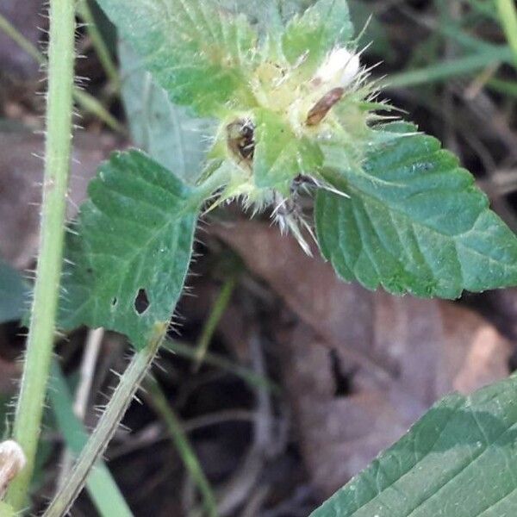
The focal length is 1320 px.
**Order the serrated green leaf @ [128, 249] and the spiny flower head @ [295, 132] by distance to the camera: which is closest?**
spiny flower head

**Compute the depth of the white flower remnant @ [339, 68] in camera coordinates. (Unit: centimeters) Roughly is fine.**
18

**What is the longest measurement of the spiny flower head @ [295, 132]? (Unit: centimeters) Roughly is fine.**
3

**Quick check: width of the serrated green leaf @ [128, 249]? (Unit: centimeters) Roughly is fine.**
2

